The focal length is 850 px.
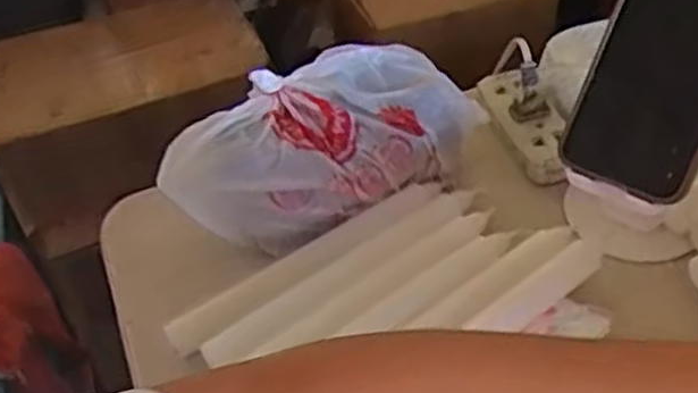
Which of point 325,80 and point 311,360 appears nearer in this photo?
point 311,360

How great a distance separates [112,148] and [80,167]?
0.06 meters

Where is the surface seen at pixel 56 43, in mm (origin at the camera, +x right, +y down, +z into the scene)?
(-451, -235, 1342)

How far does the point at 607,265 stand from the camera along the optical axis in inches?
20.50

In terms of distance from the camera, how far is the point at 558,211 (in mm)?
563

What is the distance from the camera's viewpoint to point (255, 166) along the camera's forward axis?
53.0 cm

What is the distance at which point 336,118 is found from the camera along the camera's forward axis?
0.56 metres

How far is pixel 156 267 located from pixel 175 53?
845 mm

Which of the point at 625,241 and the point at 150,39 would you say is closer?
the point at 625,241

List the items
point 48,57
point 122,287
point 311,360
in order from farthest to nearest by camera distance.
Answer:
1. point 48,57
2. point 122,287
3. point 311,360

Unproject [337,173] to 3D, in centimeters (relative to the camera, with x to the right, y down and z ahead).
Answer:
(-0.7, -1.5, 53.7)

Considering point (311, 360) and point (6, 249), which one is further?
point (6, 249)

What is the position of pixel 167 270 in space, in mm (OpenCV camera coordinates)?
(-124, 51, 586)

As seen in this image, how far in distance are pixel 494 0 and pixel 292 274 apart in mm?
1110

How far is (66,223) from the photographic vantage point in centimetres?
133.0

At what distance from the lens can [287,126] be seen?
1.822 feet

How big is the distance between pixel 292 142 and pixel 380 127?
0.06 m

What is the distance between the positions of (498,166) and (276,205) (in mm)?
176

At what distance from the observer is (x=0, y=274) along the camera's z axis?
76.9 centimetres

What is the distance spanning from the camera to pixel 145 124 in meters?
1.23

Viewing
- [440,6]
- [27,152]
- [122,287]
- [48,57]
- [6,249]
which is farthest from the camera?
[440,6]

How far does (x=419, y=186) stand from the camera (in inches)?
22.51

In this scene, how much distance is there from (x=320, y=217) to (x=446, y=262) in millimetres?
88
